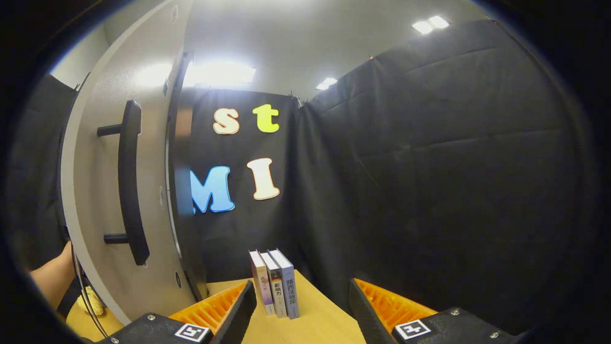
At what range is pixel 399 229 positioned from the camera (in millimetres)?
265

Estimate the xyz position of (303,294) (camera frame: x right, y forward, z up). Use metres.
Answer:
(-0.002, 0.245, -0.209)

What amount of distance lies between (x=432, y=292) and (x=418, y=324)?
24.6 centimetres

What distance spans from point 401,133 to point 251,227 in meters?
0.337

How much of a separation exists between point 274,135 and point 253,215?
0.220 meters

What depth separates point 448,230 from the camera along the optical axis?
19.6cm

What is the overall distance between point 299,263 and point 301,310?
18.8cm

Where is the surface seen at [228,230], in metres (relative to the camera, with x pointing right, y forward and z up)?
(-0.156, 0.355, -0.131)

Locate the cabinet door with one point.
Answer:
[97,173]

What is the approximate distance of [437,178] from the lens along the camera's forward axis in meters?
0.217

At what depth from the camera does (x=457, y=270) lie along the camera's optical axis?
0.565 feet

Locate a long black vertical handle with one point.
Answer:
[129, 181]

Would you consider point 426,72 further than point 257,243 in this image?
No

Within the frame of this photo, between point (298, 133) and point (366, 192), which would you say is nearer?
point (366, 192)

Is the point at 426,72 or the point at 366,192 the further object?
the point at 366,192

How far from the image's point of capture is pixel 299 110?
517 millimetres

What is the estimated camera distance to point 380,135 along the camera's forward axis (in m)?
0.297

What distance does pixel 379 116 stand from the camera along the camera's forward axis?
0.296 meters

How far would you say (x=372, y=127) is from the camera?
31.1 centimetres
